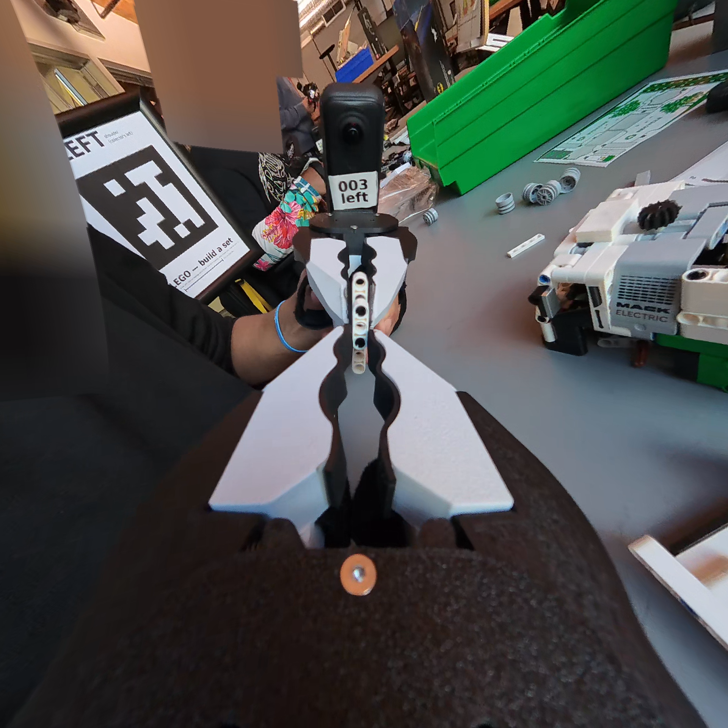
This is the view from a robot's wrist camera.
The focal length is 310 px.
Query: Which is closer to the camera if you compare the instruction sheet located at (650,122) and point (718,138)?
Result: Point (718,138).
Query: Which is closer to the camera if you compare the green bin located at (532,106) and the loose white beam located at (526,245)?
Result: The loose white beam.
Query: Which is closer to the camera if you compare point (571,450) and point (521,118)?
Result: Point (571,450).
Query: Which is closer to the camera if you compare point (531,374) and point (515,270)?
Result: Point (531,374).
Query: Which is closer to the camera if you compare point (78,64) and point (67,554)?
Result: Point (67,554).
